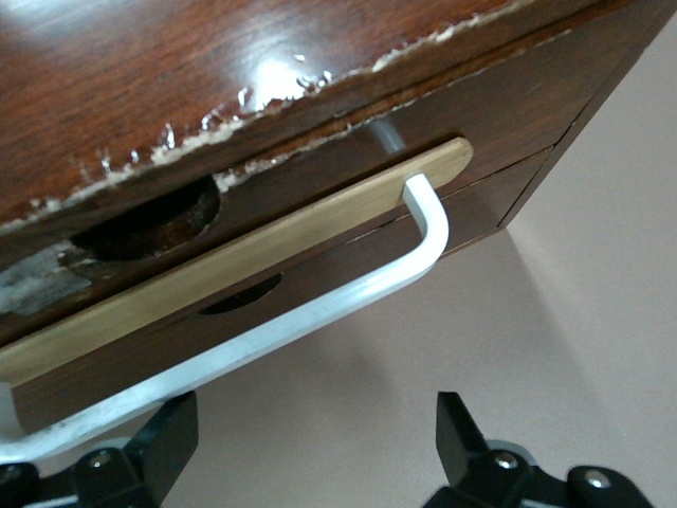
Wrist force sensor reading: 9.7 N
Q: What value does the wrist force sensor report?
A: The wrist force sensor reports 9.7 N.
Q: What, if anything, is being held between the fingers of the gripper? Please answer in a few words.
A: Nothing is held.
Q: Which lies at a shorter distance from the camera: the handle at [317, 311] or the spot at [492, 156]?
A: handle at [317, 311]
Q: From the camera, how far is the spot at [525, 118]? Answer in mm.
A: 149
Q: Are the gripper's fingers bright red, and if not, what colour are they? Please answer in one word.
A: Black
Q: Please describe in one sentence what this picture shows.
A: The picture shows a worn piece of dark wooden furniture with drawers, a pale bar handle mounted on a light wooden strip, and two dark gripper fingers at the bottom edge.
